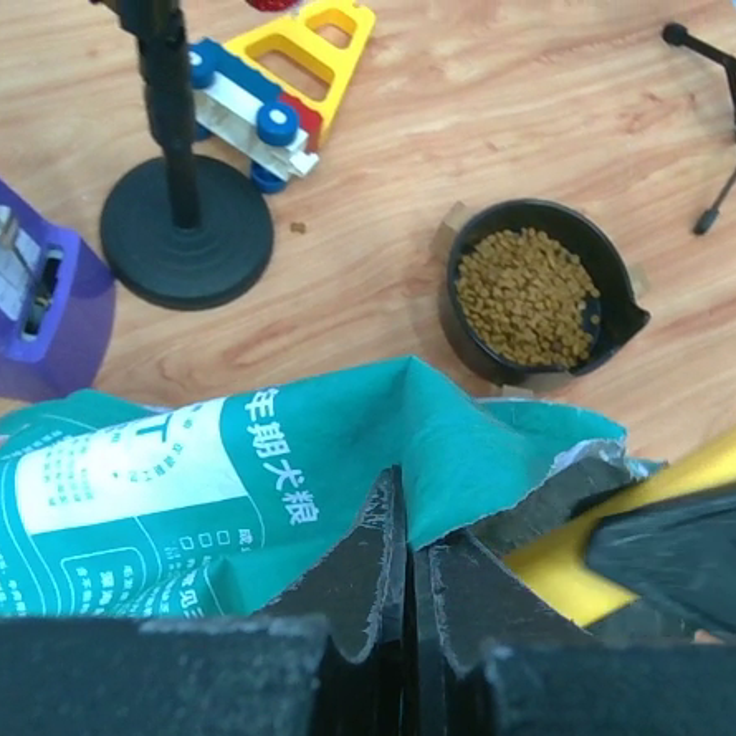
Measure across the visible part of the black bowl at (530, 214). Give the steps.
True span: about 13.1 cm
Edges: (445, 334), (617, 253)
Span in pixels = sqrt((617 - 445)^2 + (334 - 253)^2) = 190 px
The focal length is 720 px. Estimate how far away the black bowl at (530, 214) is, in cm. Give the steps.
Distance from the camera = focal length * true span / span in pixels = 720 * 13.1 / 190 = 49.6 cm
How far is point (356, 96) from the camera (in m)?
0.53
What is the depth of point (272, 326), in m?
0.47
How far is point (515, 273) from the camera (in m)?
0.47
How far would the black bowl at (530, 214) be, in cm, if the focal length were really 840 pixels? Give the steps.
Distance from the camera = focal length * true span / span in pixels = 840 * 13.1 / 190 = 57.9 cm
